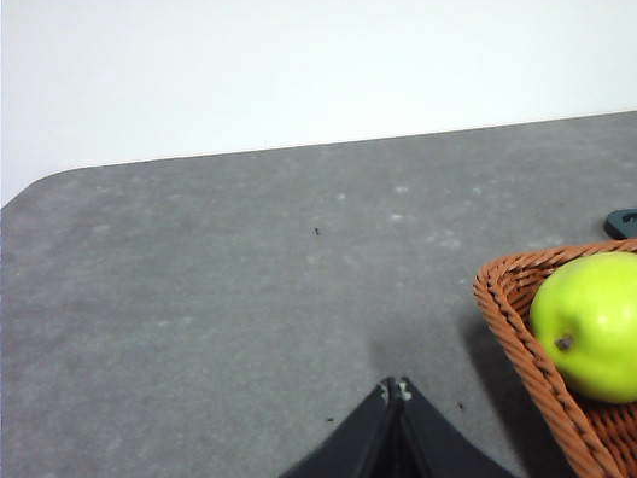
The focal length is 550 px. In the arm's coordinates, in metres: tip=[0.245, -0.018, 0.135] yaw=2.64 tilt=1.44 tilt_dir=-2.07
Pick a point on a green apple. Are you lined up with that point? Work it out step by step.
Green apple: pixel (612, 325)
Spot straight below the gripper: below the picture
Offset right in the picture ≈ 0.094 m
Offset up in the picture ≈ 0.113 m
Picture right, in the arm's axes = (cos(yaw), sin(yaw)) = (cos(2.64), sin(2.64)) = (-0.877, 0.481)
Picture up, in the arm's axes = (-sin(yaw), cos(yaw)) = (-0.481, -0.877)
Move = offset right × picture right + offset up × picture up = 0.094 × (-0.877, 0.481) + 0.113 × (-0.481, -0.877) = (-0.137, -0.054) m
New position = tip + move = (0.245, -0.018) + (-0.137, -0.054) = (0.108, -0.072) m
Length of the move = √((-0.137)² + (-0.054)²) = 0.147 m
Lined up (within 0.02 m)? 0.147 ≥ 0.02, so no
